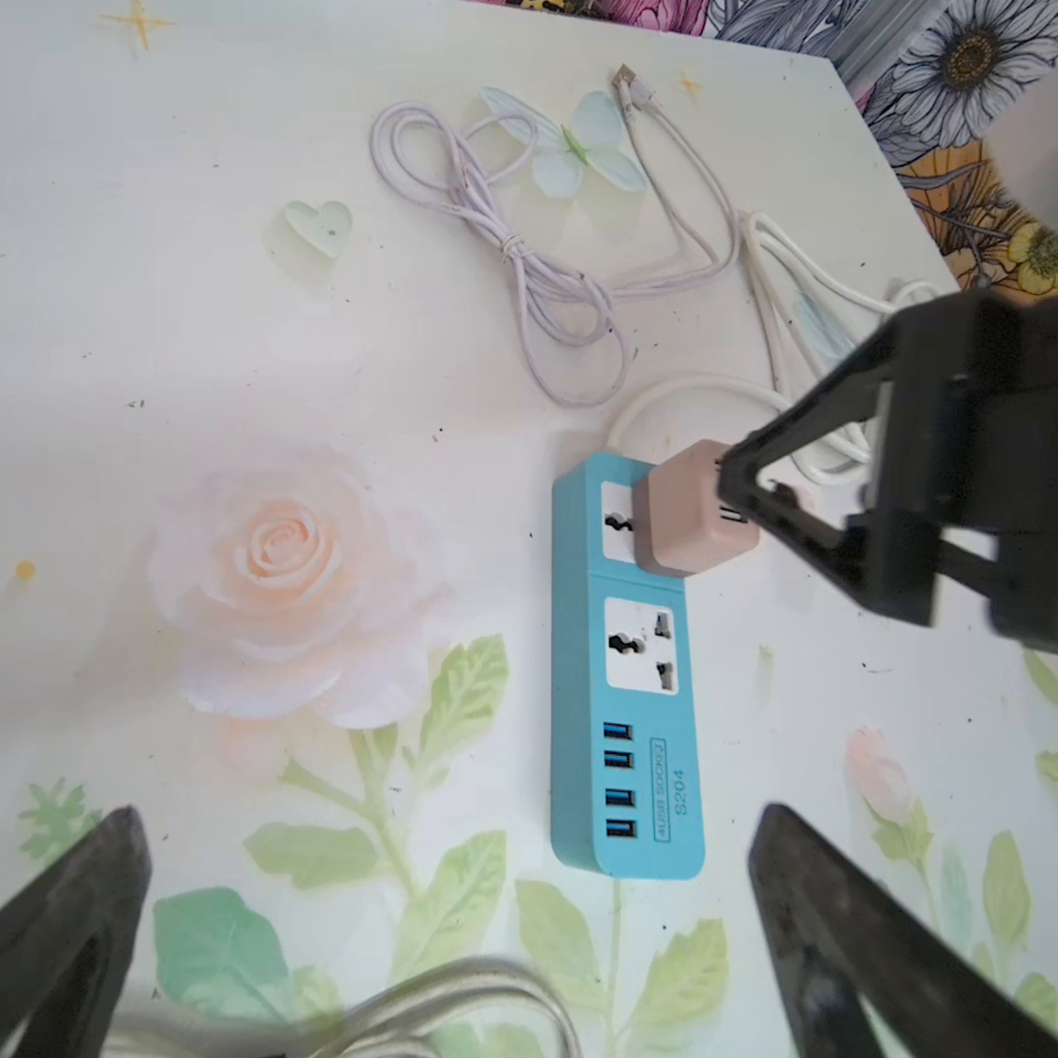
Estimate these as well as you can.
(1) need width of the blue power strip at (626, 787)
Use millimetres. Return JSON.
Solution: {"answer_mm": 57}
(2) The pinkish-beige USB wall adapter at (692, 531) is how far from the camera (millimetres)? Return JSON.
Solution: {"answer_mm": 238}
